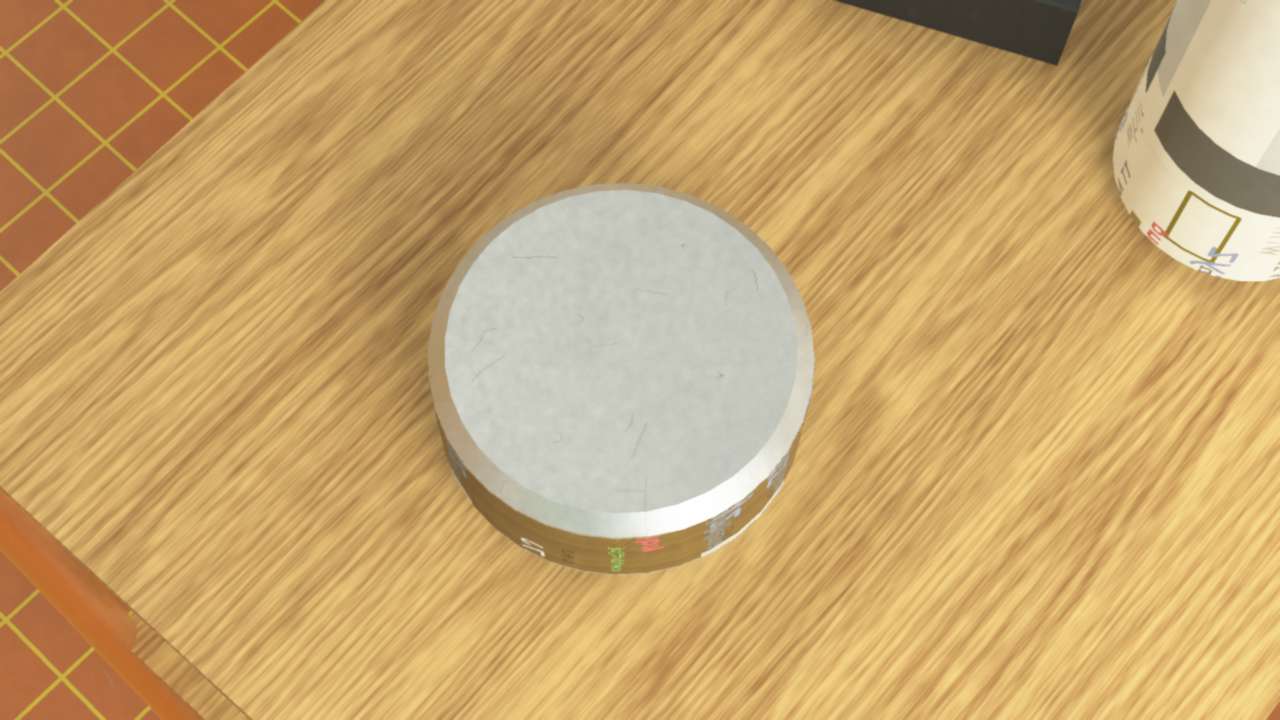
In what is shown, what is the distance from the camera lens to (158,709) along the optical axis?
0.72 metres

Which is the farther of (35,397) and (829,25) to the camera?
(829,25)

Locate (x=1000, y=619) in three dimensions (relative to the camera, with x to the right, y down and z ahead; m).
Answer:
(0.081, 0.058, 0.436)

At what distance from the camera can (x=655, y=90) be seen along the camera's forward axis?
1.605ft

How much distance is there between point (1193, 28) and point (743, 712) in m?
0.18

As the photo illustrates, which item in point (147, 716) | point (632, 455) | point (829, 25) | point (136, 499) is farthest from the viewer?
point (147, 716)

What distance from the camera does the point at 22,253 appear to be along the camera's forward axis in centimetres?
96.1

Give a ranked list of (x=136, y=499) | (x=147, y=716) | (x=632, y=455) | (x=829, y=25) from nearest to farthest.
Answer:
(x=632, y=455) → (x=136, y=499) → (x=829, y=25) → (x=147, y=716)

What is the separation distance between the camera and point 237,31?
101.4 centimetres

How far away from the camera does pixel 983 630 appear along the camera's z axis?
435 mm

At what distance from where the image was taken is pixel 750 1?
0.50 metres

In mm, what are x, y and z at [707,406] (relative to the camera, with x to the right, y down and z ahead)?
(15, 10, 417)

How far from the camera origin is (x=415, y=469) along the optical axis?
448 millimetres

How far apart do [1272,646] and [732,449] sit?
131mm

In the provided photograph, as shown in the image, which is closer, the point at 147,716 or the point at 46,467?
the point at 46,467

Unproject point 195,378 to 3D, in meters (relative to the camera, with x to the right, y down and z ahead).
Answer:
(-0.105, 0.004, 0.457)

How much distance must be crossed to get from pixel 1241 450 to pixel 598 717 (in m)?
0.16

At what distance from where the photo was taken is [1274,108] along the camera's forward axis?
0.40 meters

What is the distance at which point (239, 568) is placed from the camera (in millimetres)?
438

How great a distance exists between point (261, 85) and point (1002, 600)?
0.727 ft

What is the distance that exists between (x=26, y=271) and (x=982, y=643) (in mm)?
242

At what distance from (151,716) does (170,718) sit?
5.69 inches
